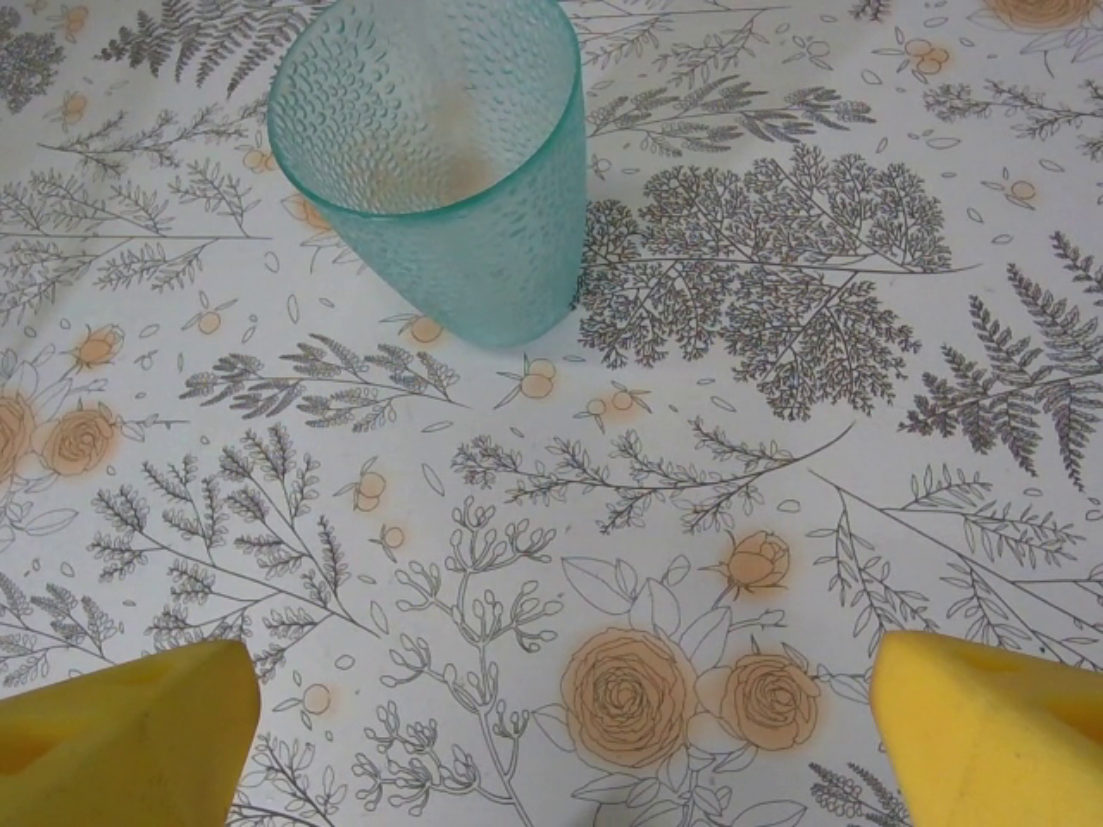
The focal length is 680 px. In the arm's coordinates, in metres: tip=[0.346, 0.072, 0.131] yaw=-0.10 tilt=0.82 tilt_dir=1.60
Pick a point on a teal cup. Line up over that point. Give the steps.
Teal cup: pixel (440, 155)
Spot straight below the gripper: (616, 670)
Offset right in the picture ≈ -0.048 m
Offset up in the picture ≈ 0.159 m
Picture right, in the arm's axes = (cos(yaw), sin(yaw)) = (cos(-0.10), sin(-0.10)) = (0.995, -0.100)
Picture up, in the arm's axes = (-sin(yaw), cos(yaw)) = (0.100, 0.995)
Move = offset right × picture right + offset up × picture up = -0.048 × (0.995, -0.100) + 0.159 × (0.100, 0.995) = (-0.032, 0.163) m
New position = tip + move = (0.346, 0.072) + (-0.032, 0.163) = (0.314, 0.235) m
Length of the move = √((-0.032)² + 0.163²) = 0.166 m
Lined up already (within 0.02 m)? 0.166 ≥ 0.02, so no
